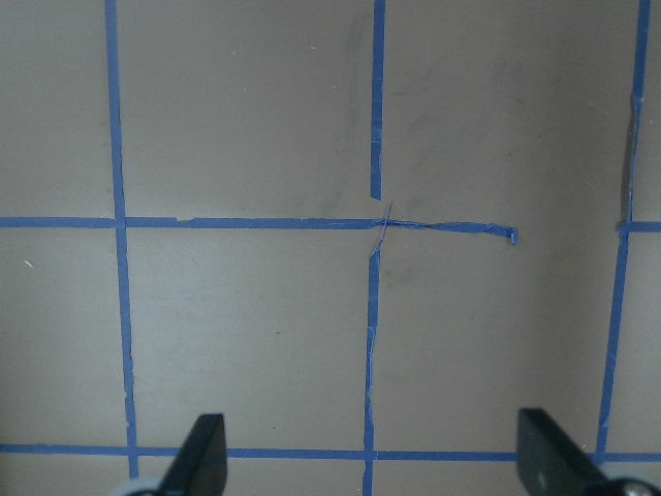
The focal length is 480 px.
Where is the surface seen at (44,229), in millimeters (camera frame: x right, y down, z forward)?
(-275, -19, 458)

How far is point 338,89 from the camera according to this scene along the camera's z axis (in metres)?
0.43

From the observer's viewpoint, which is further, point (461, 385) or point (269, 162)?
point (461, 385)

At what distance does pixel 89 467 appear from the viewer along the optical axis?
19.54 inches

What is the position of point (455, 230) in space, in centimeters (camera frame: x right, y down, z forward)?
(11.7, -1.8, 45.2)

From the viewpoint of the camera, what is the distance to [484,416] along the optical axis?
480mm

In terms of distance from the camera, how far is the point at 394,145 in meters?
0.44

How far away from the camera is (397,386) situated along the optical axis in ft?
1.56

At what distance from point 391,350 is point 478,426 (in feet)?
0.39

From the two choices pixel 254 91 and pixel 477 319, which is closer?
pixel 254 91

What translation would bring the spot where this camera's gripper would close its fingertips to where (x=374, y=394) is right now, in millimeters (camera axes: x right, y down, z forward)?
(30, 86, 318)

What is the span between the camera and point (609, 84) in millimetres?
429

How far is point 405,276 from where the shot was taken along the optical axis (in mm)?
460

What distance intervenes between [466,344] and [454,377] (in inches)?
1.40

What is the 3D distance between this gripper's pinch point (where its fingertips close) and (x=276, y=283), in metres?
0.31

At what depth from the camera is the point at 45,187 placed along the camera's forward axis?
1.483ft

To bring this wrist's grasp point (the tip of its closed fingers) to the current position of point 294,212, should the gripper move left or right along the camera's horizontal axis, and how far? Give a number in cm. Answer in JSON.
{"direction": "left", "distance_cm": 4.7}

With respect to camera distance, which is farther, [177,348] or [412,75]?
[177,348]

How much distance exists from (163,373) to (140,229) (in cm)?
14.5

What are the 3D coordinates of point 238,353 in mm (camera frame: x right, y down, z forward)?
(-93, 103, 474)

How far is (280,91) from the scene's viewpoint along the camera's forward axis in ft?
1.43

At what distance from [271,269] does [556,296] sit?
27.5 cm

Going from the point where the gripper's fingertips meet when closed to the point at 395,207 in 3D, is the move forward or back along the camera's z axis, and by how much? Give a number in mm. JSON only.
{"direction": "forward", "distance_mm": 289}

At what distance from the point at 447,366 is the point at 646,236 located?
22.3 centimetres

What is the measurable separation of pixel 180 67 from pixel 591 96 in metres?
0.37
